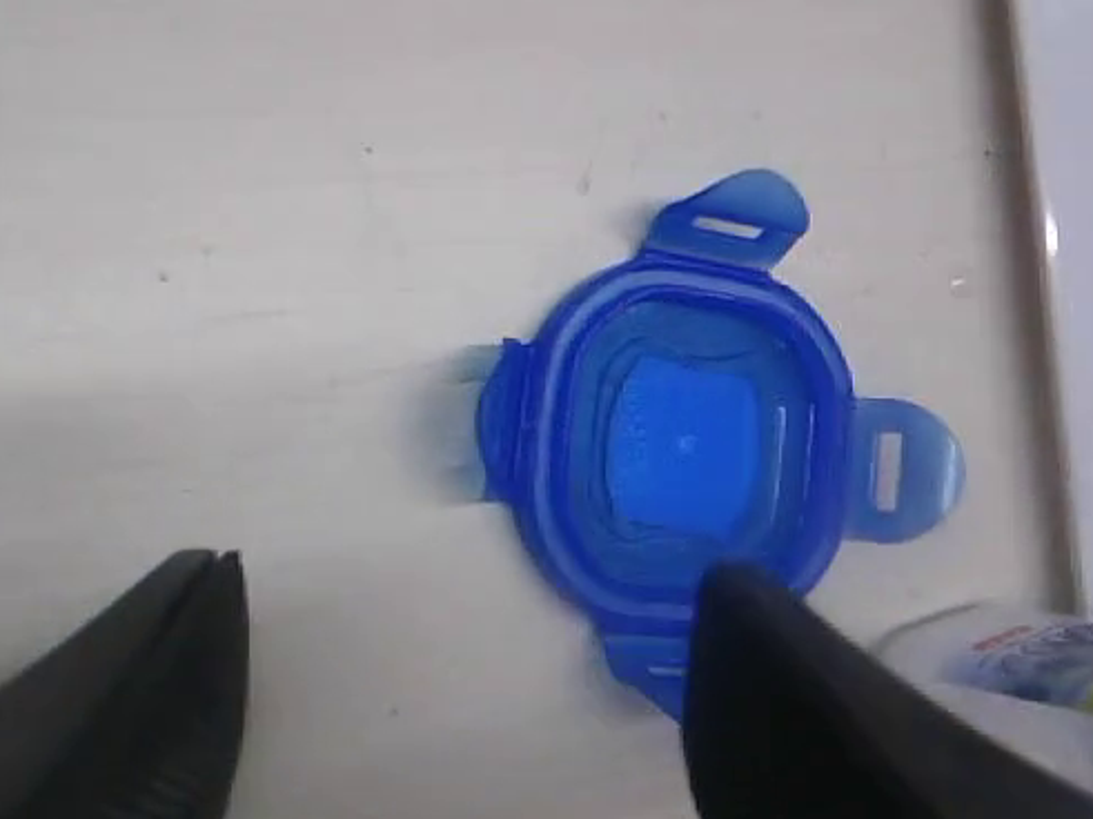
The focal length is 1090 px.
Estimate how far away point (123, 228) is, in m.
0.206
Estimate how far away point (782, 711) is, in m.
0.100
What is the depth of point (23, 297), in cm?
20.1
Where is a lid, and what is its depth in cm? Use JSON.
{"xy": [686, 459], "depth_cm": 24.3}
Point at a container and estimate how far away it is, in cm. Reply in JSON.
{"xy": [1074, 668], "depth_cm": 21.6}
